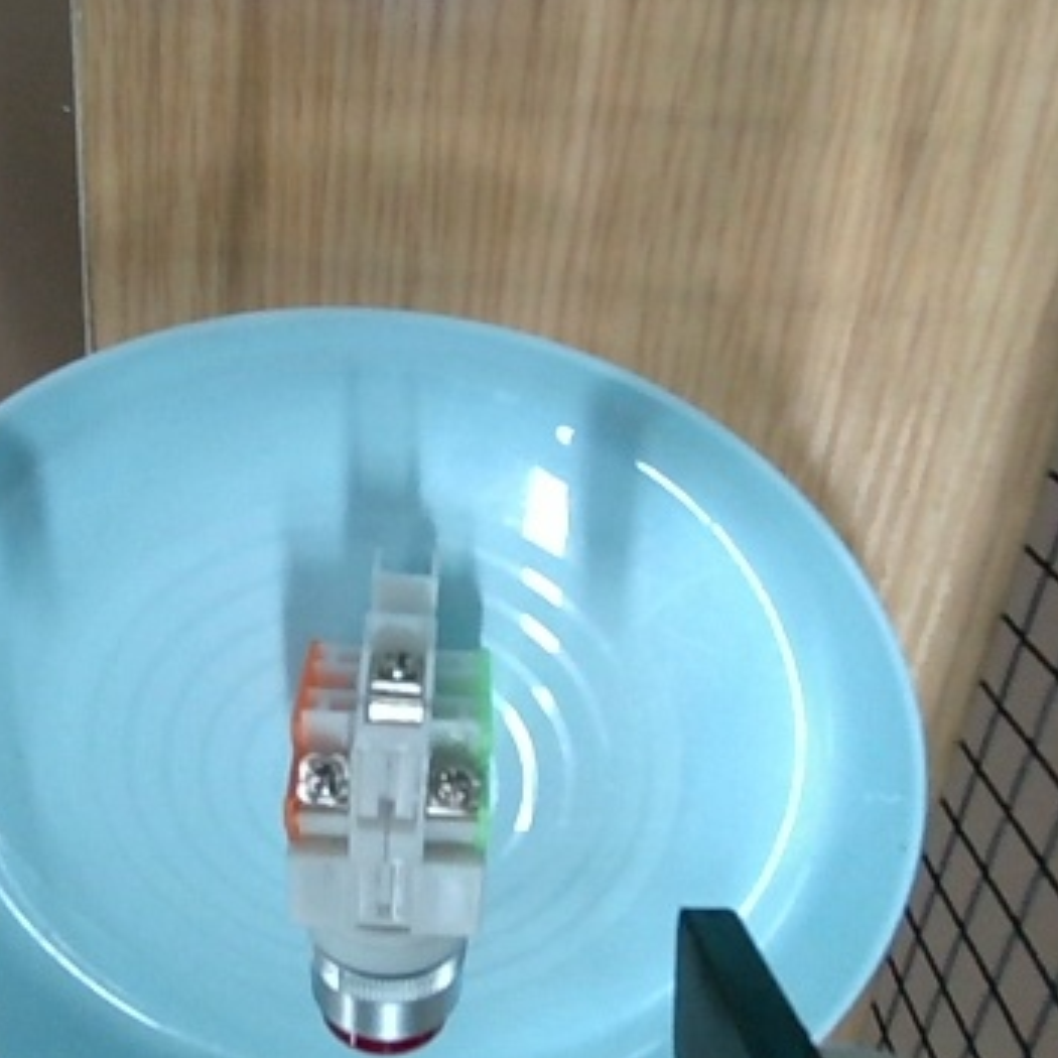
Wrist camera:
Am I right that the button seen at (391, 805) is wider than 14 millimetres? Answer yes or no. Yes
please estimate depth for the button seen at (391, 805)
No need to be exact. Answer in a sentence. The camera is separated from the button seen at (391, 805) by 17 centimetres.
